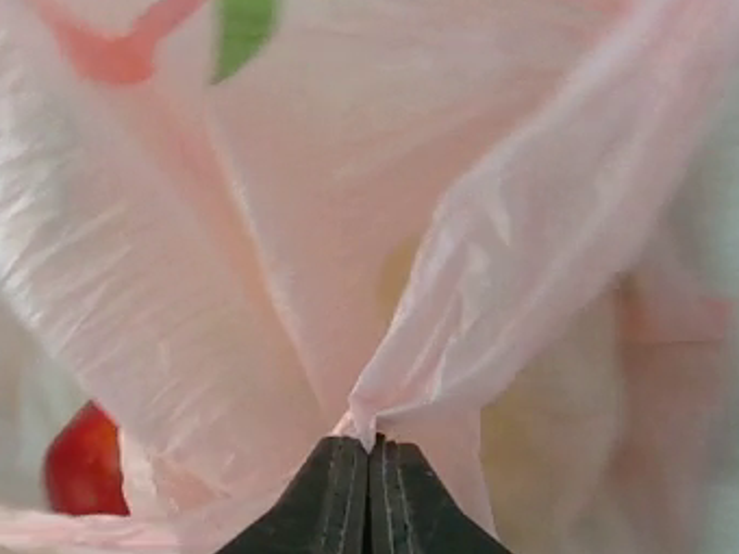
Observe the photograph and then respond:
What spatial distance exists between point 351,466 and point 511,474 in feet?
0.351

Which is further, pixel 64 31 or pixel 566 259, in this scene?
pixel 64 31

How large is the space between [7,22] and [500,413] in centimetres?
14.6

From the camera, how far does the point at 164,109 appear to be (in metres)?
0.190

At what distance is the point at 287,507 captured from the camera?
4.09 inches

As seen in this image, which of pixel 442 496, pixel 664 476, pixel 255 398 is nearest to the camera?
pixel 442 496

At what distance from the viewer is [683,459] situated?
20.2cm

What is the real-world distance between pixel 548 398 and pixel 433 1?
0.324 feet

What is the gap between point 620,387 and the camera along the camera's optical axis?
0.214 m

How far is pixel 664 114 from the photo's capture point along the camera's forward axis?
0.161 meters

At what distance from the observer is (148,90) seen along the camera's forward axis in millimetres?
190

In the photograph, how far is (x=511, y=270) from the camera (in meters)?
0.155

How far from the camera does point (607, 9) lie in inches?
7.32

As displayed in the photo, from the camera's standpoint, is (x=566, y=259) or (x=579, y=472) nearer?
(x=566, y=259)

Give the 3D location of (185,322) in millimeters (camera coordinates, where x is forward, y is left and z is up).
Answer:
(178, 38, -10)

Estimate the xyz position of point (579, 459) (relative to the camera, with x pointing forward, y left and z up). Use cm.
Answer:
(21.5, -5.3, -4.7)

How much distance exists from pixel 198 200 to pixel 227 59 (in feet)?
0.104
